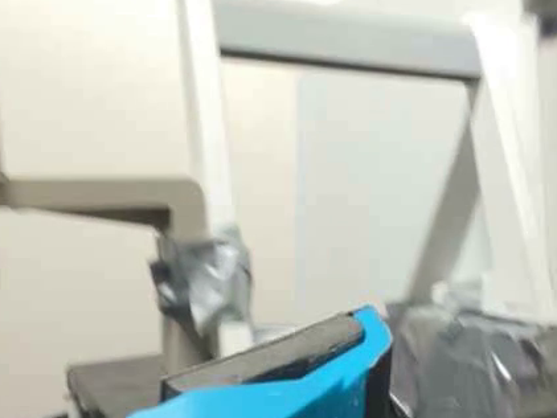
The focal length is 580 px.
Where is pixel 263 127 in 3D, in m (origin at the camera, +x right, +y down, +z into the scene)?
(-0.028, -0.162, 1.169)

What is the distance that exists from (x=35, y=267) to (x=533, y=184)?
0.83 metres

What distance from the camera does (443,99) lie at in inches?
23.25

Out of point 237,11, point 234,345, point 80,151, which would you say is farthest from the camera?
point 80,151

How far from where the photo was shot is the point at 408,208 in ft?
2.05

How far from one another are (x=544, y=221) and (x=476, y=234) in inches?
2.56

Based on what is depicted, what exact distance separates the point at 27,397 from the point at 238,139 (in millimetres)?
599

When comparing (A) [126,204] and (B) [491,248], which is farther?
(B) [491,248]

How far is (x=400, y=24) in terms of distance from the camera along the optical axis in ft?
1.63

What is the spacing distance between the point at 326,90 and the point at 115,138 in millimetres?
459

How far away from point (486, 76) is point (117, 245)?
75.0 cm

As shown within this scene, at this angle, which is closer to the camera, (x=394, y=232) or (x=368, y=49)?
(x=368, y=49)

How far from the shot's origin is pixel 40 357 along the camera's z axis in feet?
3.33

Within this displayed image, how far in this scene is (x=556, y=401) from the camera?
0.47 m

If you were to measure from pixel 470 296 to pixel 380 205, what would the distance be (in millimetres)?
165

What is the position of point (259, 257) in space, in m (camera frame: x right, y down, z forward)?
(-0.037, 0.097, 1.154)

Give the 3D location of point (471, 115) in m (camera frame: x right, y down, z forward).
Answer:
(0.180, -0.087, 0.539)

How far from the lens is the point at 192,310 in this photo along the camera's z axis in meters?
0.36

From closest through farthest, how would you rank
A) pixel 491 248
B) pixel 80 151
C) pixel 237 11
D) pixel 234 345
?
pixel 234 345
pixel 237 11
pixel 491 248
pixel 80 151

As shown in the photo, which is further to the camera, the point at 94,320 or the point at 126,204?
the point at 94,320

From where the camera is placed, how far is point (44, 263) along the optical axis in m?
1.02

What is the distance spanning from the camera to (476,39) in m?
0.53

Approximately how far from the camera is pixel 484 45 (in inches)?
20.95
